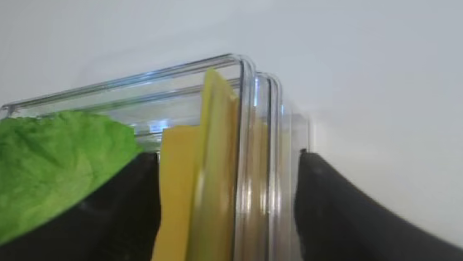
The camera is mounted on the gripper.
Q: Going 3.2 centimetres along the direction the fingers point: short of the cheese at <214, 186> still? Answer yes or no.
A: No
